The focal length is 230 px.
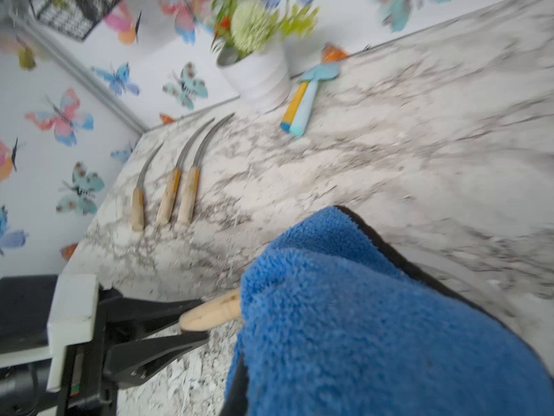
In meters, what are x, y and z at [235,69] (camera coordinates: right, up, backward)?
(-0.073, 0.225, -0.400)

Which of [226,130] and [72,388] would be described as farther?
[226,130]

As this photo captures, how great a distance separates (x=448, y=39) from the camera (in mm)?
366

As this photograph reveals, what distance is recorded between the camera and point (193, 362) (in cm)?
29.2

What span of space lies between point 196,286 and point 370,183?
0.932ft

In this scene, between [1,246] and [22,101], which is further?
[22,101]

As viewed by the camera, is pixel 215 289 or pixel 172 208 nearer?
pixel 215 289

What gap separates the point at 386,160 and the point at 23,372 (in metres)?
0.40

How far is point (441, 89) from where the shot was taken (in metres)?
0.33

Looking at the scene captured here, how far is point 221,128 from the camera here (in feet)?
1.77

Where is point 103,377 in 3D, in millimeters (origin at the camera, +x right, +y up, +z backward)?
(-119, -107, -152)

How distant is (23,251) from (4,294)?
65.4 cm

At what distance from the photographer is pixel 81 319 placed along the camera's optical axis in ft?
0.36

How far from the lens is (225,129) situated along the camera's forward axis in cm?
53.1

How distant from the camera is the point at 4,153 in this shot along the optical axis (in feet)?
1.69

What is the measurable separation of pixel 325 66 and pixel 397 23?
0.456ft

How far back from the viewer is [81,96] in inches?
25.46
